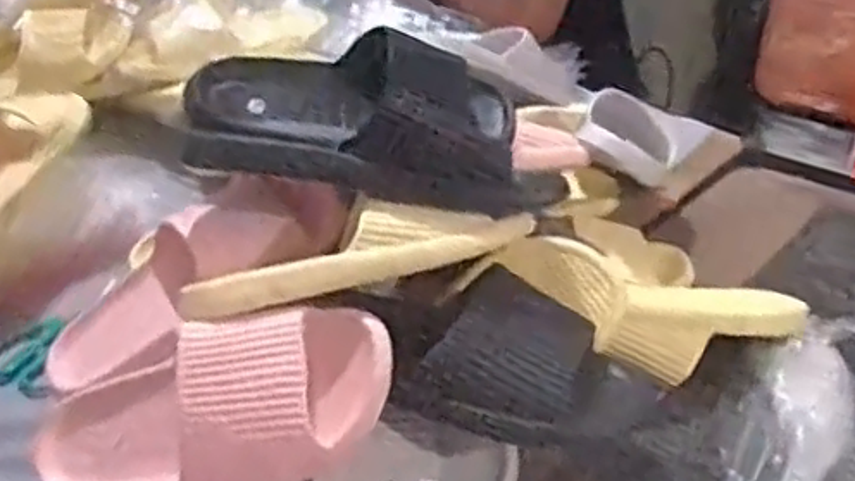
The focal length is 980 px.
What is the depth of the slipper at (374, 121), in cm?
77.8
